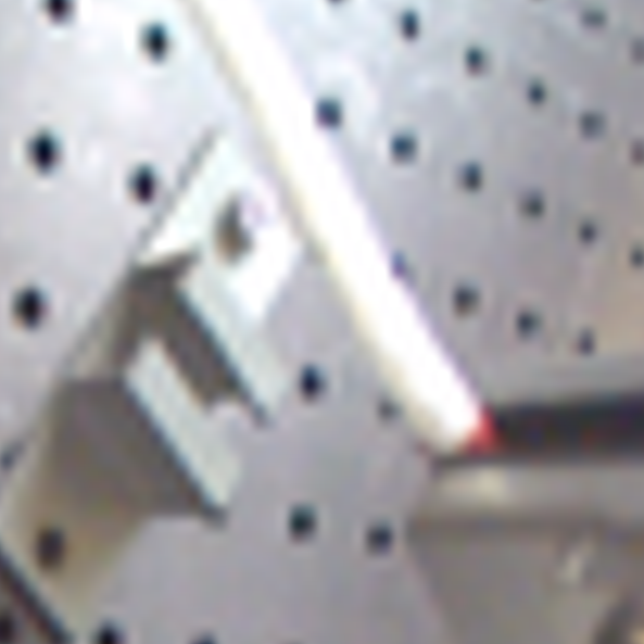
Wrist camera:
- How far apart are the surface at 170,561 and the surface at 220,183 in real space, point to point? Answer in a sentence.
- The Euclidean distance from the surface at 170,561 to the surface at 220,183 measures 62 millimeters.
- Locate any fixture with one point.
- 157,397
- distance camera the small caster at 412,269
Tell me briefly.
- I can't find the small caster in this picture.
- What is the depth value of the surface at 44,107? Answer in a sentence.
- The distance from the camera to the surface at 44,107 comes out to 266 millimeters.
